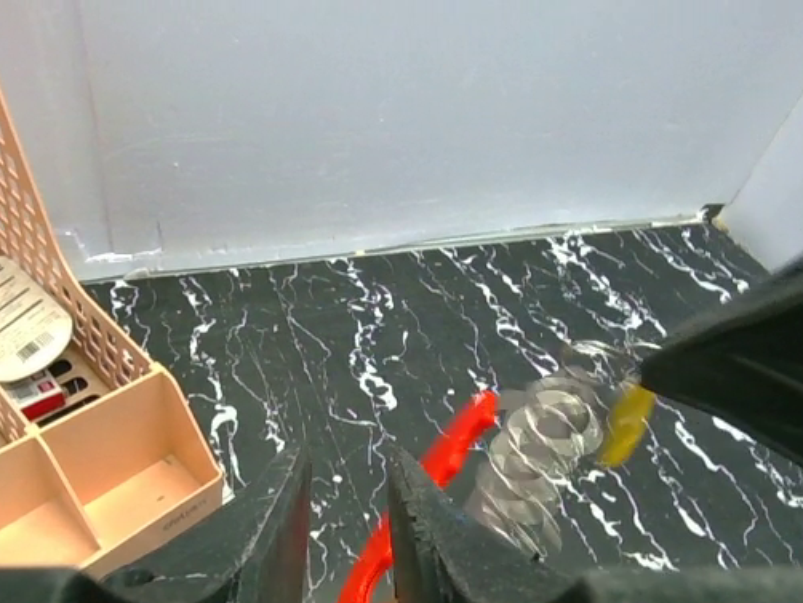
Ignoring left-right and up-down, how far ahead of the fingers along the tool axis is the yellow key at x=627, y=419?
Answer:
Approx. 4.9cm
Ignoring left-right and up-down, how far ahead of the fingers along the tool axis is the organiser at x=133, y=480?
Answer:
Approx. 14.5cm
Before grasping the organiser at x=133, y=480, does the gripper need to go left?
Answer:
Yes
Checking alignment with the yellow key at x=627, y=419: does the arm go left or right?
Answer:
Right
